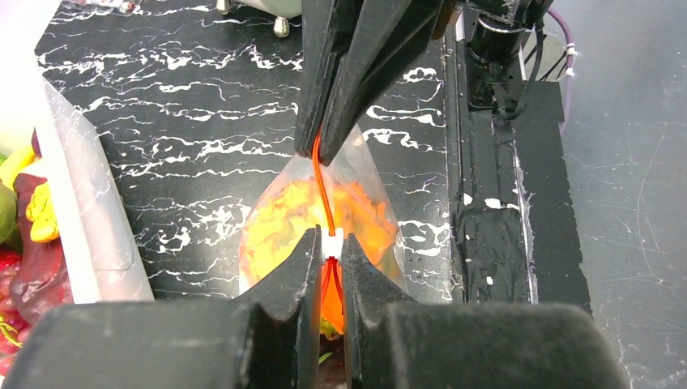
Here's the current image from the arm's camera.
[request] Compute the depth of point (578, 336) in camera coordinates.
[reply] 32mm.
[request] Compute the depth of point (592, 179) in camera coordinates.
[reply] 400mm.
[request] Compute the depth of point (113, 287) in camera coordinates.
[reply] 313mm.
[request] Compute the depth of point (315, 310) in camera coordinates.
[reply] 96mm.
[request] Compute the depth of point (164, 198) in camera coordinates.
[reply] 456mm.
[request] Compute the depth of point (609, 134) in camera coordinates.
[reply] 422mm.
